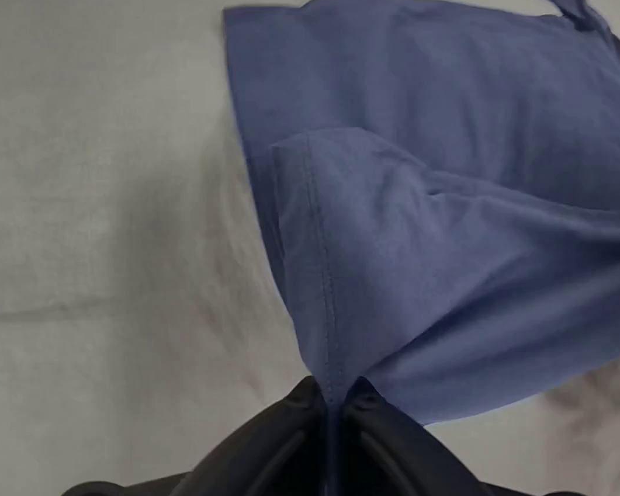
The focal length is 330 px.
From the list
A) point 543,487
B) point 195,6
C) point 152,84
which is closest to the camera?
point 543,487

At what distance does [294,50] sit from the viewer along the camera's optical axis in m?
0.23

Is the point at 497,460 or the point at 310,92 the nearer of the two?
the point at 497,460

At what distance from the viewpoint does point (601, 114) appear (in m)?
0.24

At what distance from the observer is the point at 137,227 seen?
0.623ft

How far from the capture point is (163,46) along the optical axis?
0.23 meters

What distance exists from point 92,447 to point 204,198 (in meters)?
0.17

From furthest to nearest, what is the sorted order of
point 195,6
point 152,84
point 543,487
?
point 195,6, point 152,84, point 543,487

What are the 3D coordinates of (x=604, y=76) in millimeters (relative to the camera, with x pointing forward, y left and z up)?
(256, -354, 211)

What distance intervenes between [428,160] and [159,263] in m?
0.18

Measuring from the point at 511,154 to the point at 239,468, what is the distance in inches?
9.89

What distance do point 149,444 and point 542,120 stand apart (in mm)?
374

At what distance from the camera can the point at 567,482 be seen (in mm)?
152

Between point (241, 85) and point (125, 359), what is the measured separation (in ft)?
0.65

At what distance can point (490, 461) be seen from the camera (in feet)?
0.52

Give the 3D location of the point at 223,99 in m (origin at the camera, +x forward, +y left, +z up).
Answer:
(0.218, 0.064, 0.106)

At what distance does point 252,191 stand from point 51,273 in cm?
14.8

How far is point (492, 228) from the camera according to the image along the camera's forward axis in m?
0.18

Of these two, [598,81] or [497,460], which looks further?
[598,81]

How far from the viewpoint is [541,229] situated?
17.4cm

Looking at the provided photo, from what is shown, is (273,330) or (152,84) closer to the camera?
(273,330)

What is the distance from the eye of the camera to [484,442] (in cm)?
16.2

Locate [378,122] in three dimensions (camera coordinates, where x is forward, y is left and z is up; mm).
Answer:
(210, -45, 85)
